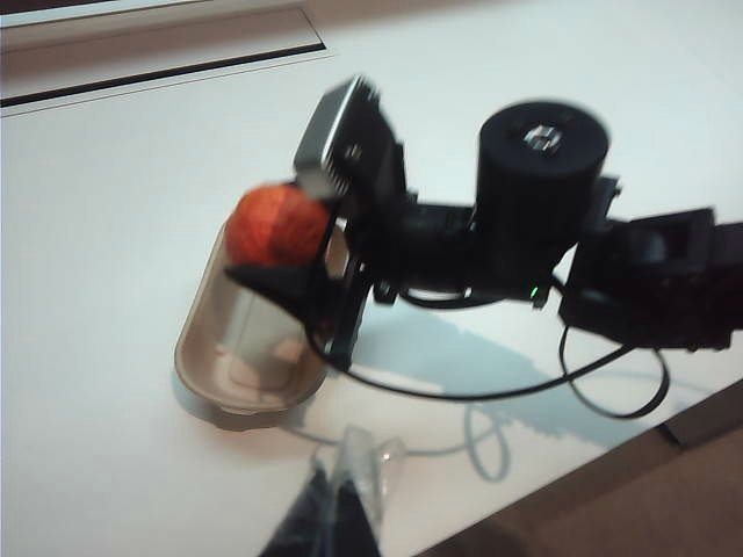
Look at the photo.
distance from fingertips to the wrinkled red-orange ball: 25.3 cm
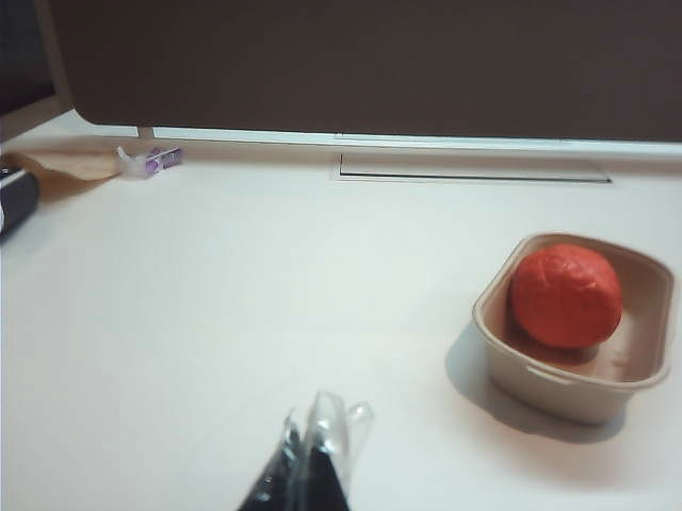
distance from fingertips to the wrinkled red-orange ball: 27.2 cm
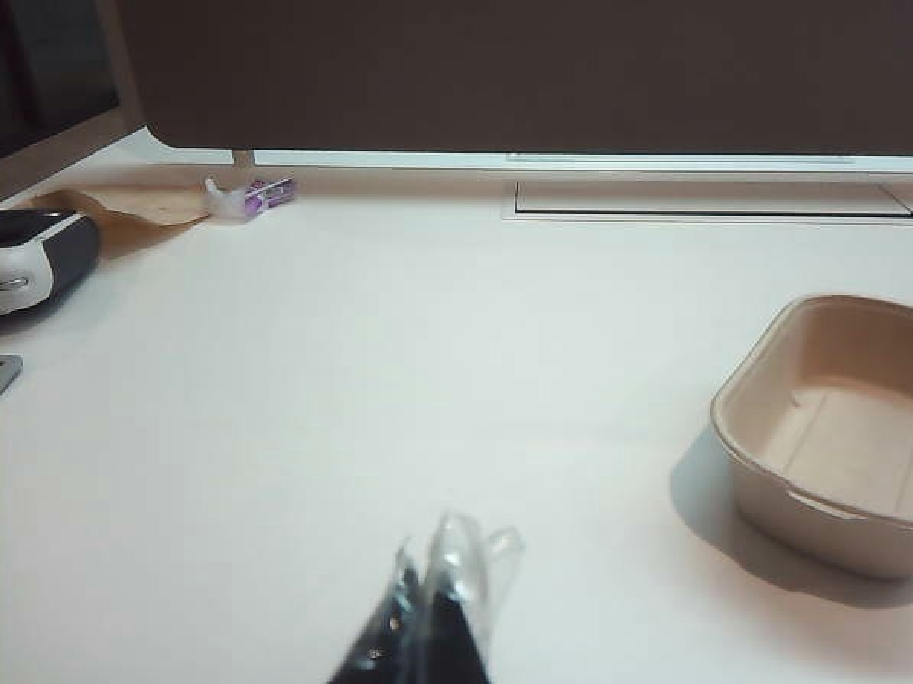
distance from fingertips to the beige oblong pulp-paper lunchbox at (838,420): 35.1 cm
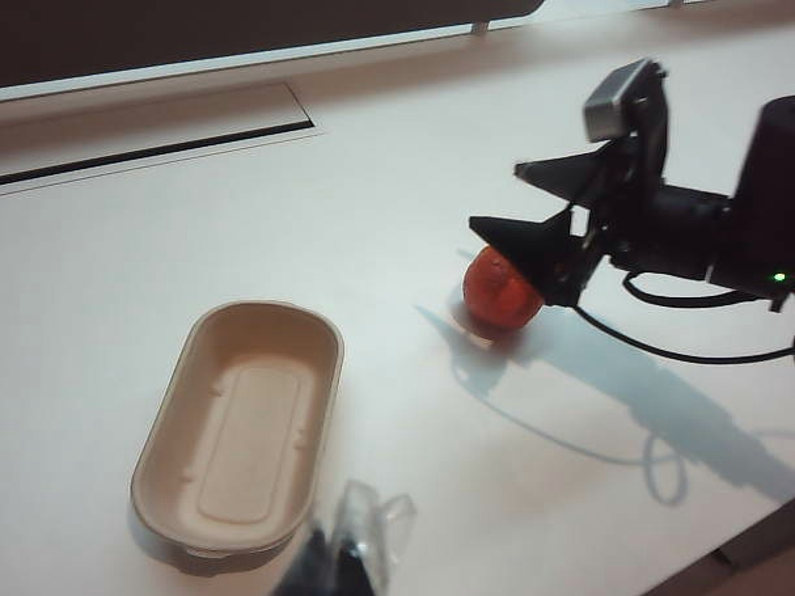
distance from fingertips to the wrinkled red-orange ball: 41.5 cm
